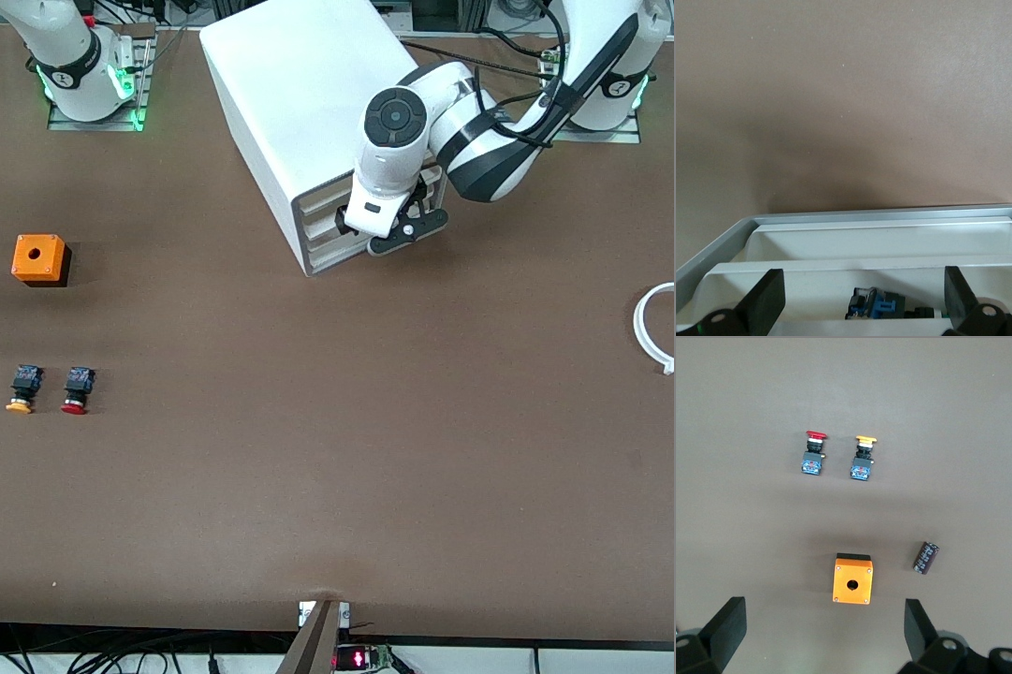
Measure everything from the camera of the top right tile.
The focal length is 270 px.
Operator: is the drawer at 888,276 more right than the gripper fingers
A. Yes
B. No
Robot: A
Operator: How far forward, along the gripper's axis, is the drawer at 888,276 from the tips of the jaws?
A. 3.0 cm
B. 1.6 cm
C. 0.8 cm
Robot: A
